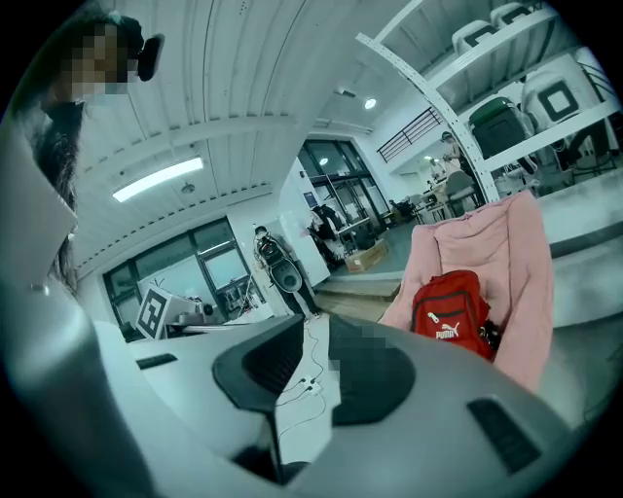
<question>What is the distance between the camera and the point at <251, 124>? Roughly is fine.</question>
<answer>1.4m.</answer>
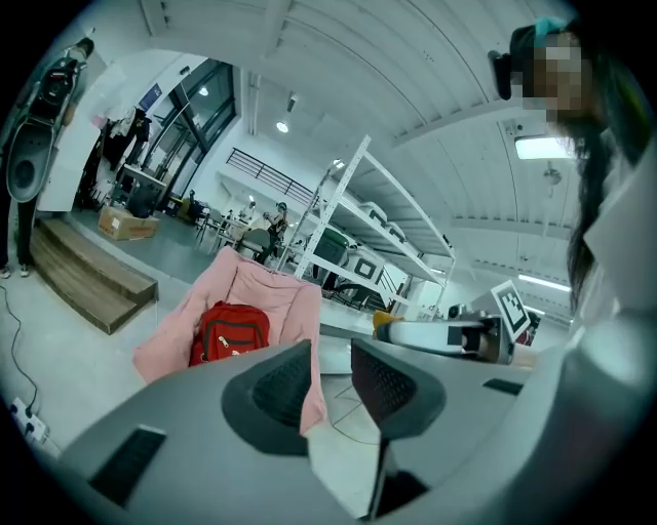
<question>What is the distance between the camera and the point at <235, 333>? Roughly is fine.</question>
<answer>0.5m.</answer>
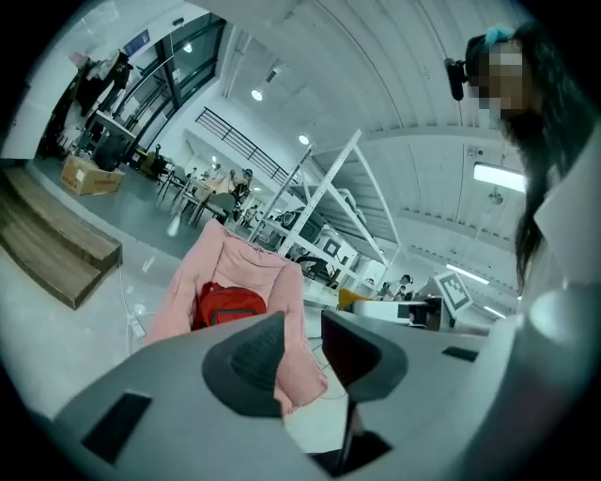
<question>What is the distance between the camera and the point at <295, 216>? Roughly is fine.</question>
<answer>1.0m.</answer>
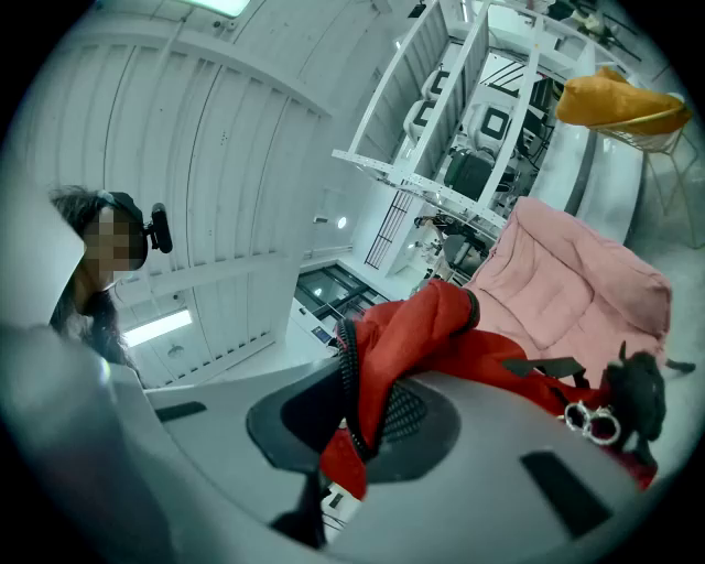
<question>What is the distance between the camera and the point at <382, 206>? Roughly is fine.</question>
<answer>5.8m.</answer>
